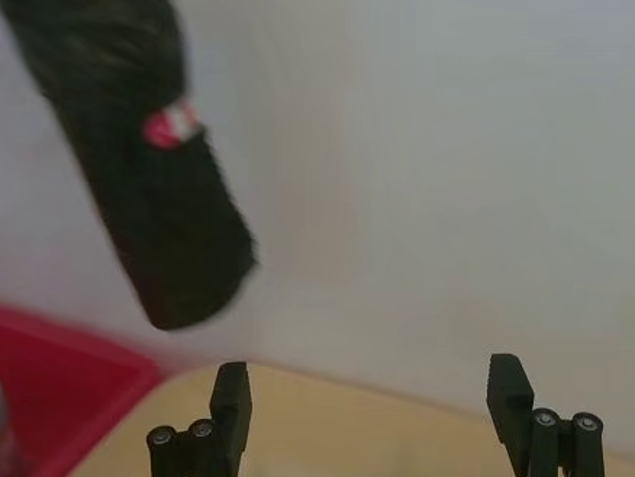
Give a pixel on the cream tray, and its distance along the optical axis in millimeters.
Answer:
(357, 460), 333 millimeters

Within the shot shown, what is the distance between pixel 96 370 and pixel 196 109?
0.178 metres

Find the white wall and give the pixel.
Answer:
(531, 121)

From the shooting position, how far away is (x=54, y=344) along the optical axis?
0.368 m

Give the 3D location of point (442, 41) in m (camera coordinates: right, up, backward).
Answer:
(0.053, 0.083, -0.237)

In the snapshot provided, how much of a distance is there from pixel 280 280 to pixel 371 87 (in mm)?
128

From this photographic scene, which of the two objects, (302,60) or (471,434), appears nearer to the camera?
(302,60)

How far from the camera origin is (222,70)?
287 millimetres

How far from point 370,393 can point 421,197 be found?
12.2 centimetres

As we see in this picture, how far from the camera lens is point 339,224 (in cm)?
30.0

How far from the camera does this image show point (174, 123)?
177 mm

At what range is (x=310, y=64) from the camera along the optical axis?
0.875 ft

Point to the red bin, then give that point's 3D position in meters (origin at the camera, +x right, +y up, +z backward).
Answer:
[68,373], at (-0.161, -0.088, -0.373)

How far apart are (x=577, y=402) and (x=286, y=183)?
0.624 ft

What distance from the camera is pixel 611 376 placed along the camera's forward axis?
27.3cm

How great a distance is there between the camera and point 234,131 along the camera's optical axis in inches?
11.82

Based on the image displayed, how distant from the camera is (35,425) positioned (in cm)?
38.4

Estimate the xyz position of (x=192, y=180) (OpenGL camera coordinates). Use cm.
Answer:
(-4.0, 1.9, -18.6)

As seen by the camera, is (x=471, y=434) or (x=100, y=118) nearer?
(x=100, y=118)

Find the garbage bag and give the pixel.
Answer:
(126, 121)

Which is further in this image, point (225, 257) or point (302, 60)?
point (302, 60)
